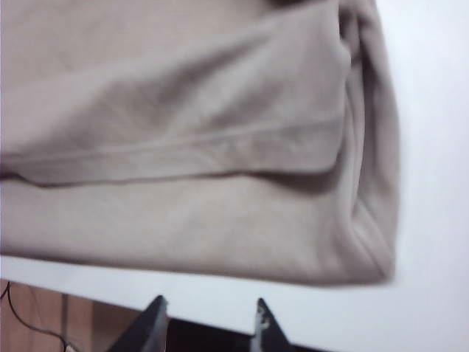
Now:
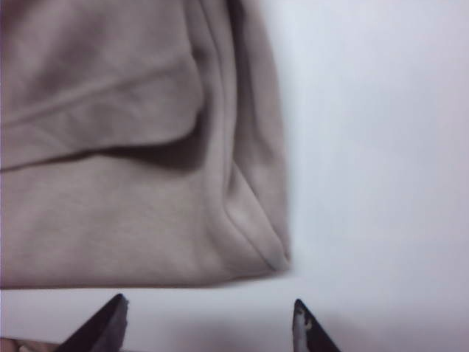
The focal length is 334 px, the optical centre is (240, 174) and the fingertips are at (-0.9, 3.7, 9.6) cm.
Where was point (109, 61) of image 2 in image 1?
[278, 113]
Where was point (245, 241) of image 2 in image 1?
[365, 252]
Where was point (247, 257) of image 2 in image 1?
[365, 265]
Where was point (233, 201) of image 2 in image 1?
[356, 220]
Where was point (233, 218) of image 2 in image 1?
[356, 232]
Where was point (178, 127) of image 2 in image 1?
[323, 161]
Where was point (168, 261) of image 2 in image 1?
[295, 260]
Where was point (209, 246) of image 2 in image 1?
[334, 252]
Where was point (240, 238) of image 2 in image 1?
[362, 249]
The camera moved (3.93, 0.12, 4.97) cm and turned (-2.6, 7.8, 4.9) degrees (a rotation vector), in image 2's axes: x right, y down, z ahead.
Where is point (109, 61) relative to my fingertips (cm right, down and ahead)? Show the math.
Same point in image 1: (278, 113)
Lens distortion: small
Without the rotation = (278, 113) rotated by (2.6, -7.8, -4.9) degrees = (227, 96)
Shift in x = 227 - 109 = 118 px
Pixels from centre = 227 - 240 = -13 px
Depth = (focal length × move right - pixels from centre × move ahead) / shift = (334 × 3.93 - (-13) × 4.97) / 118 = (1312.62 - (-64.61)) / 118 = 1377.23 / 118 = 11.7 cm
Right of the camera = (x - centre x) × depth / focal length = (109 - 240) × 11.7 / 334 = -4.6 cm
Down from the camera = (y - centre y) × depth / focal length = (61 - 174) × 11.7 / 334 = -4.0 cm
From the fingertips = (right, down, depth) - fingertips = (-4.6, -4.0, 11.7) - (-0.9, 3.7, 9.6) = (-3.7, -7.7, 2.1) cm
Between the fingers? no
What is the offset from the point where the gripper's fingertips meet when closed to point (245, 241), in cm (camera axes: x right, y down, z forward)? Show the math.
Same point in image 1: (365, 252)
Lens distortion: small
Without the rotation = (365, 252) rotated by (2.6, -7.8, -4.9) degrees = (320, 225)
Shift in x = 320 - 245 = 75 px
Pixels from centre = 320 - 240 = 80 px
Depth = (focal length × move right - pixels from centre × move ahead) / shift = (334 × 3.93 - 80 × 4.97) / 75 = (1312.62 - 397.6) / 75 = 915.02 / 75 = 12.2 cm
Right of the camera = (x - centre x) × depth / focal length = (245 - 240) × 12.2 / 334 = 0.2 cm
Down from the camera = (y - centre y) × depth / focal length = (241 - 174) × 12.2 / 334 = 2.4 cm
From the fingertips = (right, down, depth) - fingertips = (0.2, 2.4, 12.2) - (-0.9, 3.7, 9.6) = (1.1, -1.3, 2.6) cm
Between the fingers? no
